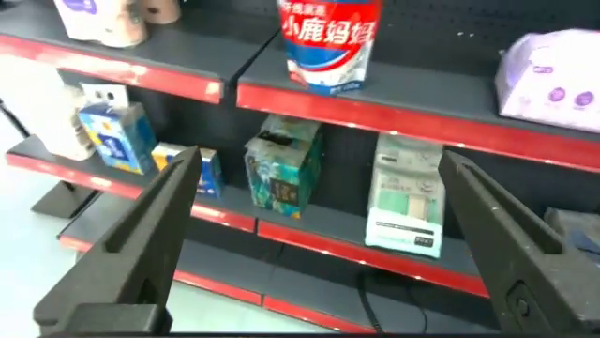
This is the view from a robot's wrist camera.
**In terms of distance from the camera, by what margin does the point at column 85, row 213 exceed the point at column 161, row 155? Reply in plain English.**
From the viewpoint, the point at column 85, row 213 is farther than the point at column 161, row 155 by approximately 386 mm.

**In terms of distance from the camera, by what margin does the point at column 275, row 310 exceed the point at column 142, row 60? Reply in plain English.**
From the viewpoint, the point at column 275, row 310 is farther than the point at column 142, row 60 by approximately 463 mm.

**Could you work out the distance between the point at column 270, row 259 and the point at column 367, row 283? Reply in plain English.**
A string stretched from the point at column 270, row 259 to the point at column 367, row 283 would measure 335 mm.

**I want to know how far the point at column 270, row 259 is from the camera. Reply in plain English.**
The estimated depth of the point at column 270, row 259 from the camera is 1057 mm.

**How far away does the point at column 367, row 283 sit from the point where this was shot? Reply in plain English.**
From where the picture was taken, the point at column 367, row 283 is about 1022 mm away.

